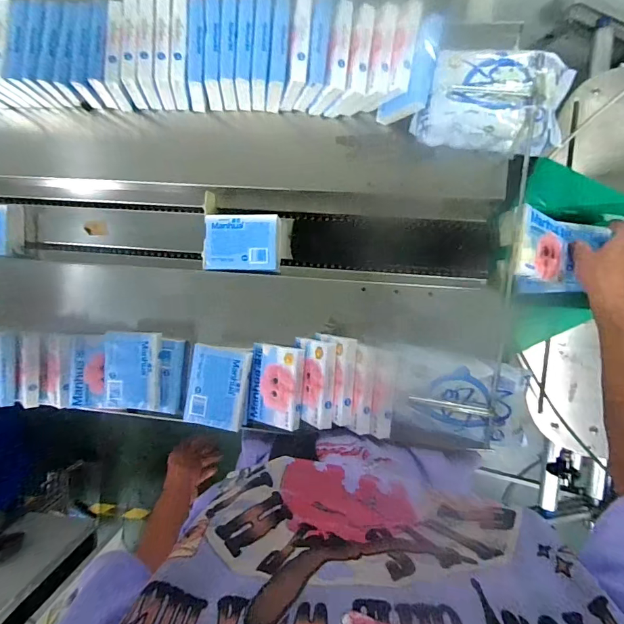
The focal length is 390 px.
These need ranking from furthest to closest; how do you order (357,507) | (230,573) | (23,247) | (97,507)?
(97,507), (23,247), (357,507), (230,573)

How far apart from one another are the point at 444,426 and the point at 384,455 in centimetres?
8.9

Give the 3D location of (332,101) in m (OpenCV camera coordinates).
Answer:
(0.029, -0.299, 0.560)

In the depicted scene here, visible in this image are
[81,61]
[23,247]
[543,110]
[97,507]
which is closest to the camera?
[543,110]

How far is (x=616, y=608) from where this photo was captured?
238 mm

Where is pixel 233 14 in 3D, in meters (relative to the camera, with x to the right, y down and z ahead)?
(-0.107, -0.407, 0.539)

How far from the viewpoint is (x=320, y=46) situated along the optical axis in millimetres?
531

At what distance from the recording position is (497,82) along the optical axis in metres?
0.508

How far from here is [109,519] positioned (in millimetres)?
1527

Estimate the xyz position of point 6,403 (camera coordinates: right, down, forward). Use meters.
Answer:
(-0.481, 0.143, 0.620)

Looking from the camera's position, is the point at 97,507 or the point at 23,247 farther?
the point at 97,507

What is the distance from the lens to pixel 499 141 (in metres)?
0.551

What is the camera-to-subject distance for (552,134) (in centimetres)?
52.5

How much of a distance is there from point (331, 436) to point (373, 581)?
0.272 metres

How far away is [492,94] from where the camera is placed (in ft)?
1.668

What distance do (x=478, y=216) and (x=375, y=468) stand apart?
1.373ft

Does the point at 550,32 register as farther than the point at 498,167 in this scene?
Yes

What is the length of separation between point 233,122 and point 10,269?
936 millimetres

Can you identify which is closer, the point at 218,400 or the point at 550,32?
the point at 218,400

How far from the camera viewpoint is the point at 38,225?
0.733 meters

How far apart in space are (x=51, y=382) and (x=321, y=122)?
0.593 m

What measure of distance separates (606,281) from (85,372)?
734mm

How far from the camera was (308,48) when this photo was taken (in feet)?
1.751
